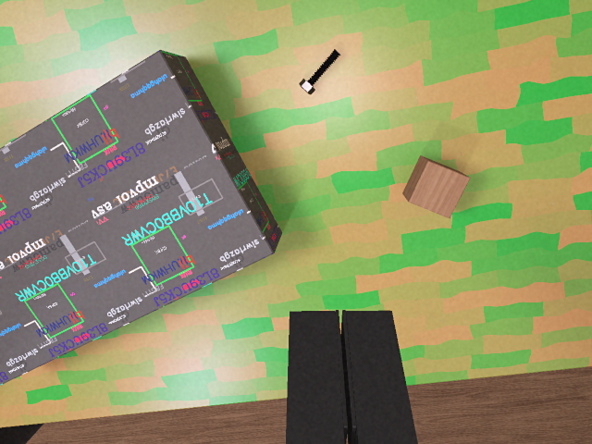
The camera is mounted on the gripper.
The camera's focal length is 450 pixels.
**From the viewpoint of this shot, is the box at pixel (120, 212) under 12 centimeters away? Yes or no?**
no

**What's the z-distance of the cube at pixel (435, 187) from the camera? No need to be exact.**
28 centimeters

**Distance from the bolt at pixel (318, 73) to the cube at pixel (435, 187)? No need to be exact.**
10 centimeters

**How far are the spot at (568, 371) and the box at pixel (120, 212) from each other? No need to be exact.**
144 centimeters

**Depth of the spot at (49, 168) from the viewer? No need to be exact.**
28 centimeters

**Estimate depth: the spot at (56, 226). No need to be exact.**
29 centimeters

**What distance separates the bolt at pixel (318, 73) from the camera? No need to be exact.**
29 centimeters

